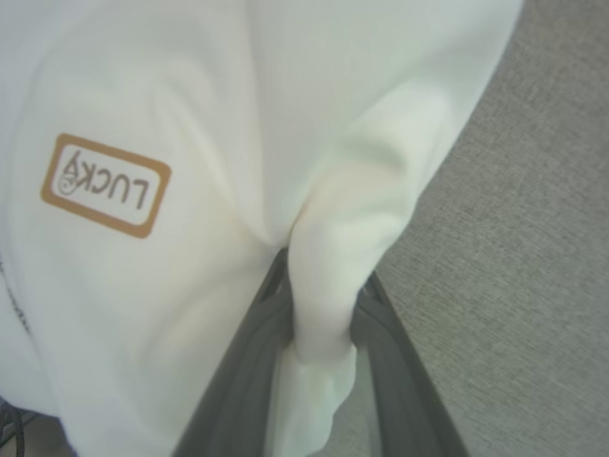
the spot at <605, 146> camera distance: 0.103 m.
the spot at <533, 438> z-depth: 0.118 m.
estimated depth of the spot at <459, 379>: 0.118 m.
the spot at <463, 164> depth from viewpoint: 0.109 m.
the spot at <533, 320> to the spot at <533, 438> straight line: 0.050 m.
